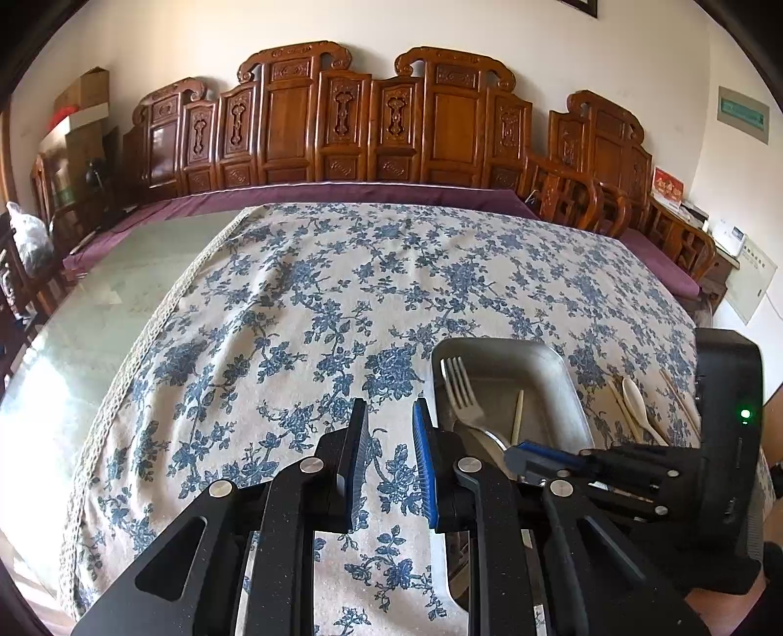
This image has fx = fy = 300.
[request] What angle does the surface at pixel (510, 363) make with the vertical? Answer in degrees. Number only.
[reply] 4
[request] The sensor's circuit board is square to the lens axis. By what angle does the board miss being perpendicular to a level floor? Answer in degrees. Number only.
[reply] 41
